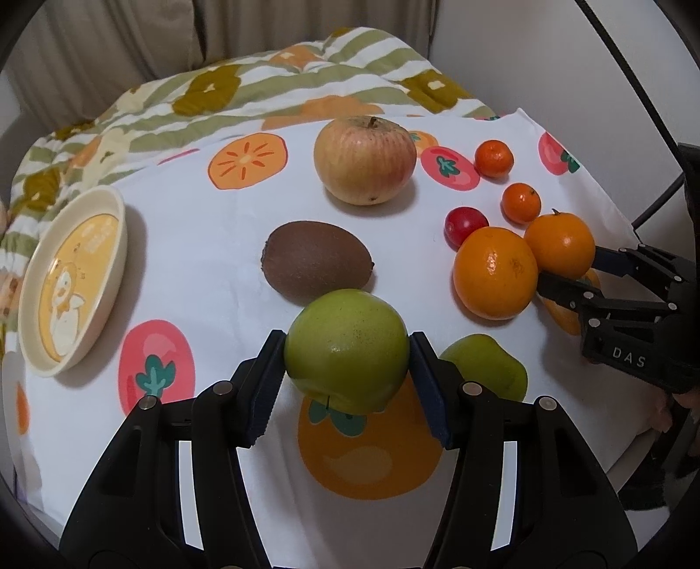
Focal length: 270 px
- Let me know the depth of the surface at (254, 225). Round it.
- About 0.19 m
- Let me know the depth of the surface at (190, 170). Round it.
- About 0.23 m
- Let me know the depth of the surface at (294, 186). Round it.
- About 0.21 m
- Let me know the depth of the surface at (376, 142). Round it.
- About 0.15 m
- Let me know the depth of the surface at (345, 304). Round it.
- About 0.10 m
